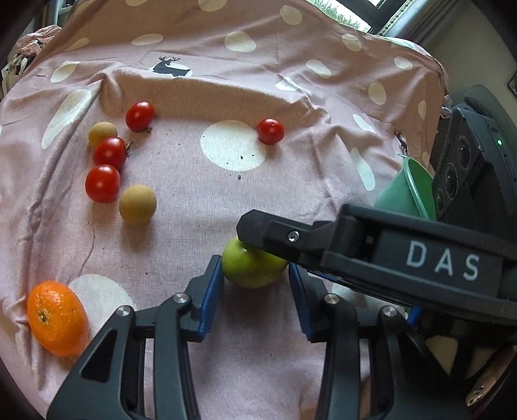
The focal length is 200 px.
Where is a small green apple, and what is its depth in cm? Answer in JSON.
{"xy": [252, 267], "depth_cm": 10.1}
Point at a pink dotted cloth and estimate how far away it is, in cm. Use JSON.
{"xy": [226, 200], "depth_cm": 15.1}
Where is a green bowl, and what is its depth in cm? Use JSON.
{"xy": [410, 194], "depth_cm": 13.7}
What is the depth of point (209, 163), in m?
0.163
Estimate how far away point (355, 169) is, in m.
0.187
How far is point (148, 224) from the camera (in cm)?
12.0
